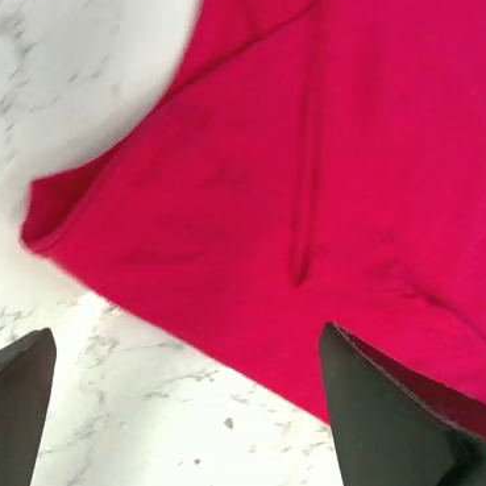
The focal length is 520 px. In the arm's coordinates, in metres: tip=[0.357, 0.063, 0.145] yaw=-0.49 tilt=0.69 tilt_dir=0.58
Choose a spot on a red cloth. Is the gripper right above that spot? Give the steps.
Red cloth: at (369, 154)
Going straight down, the gripper lands at: (92, 244)
Offset right in the image ≈ 0.170 m
Offset up in the image ≈ 0.042 m
Image right, in the arm's axes = (cos(yaw), sin(yaw)) = (cos(-0.49), sin(-0.49)) = (0.882, -0.471)
Image up, in the arm's axes = (-sin(yaw), cos(yaw)) = (0.471, 0.882)
Move = offset right * image right + offset up * image up = 0.170 * (0.882, -0.471) + 0.042 * (0.471, 0.882) = (0.170, -0.043) m
Target = tip + move = (0.357, 0.063) + (0.170, -0.043) = (0.527, 0.020) m
Length of the move = sqrt(0.170^2 + (-0.043)^2) = 0.175 m
Lined up (within 0.02 m)? 0.175 >= 0.02, so no
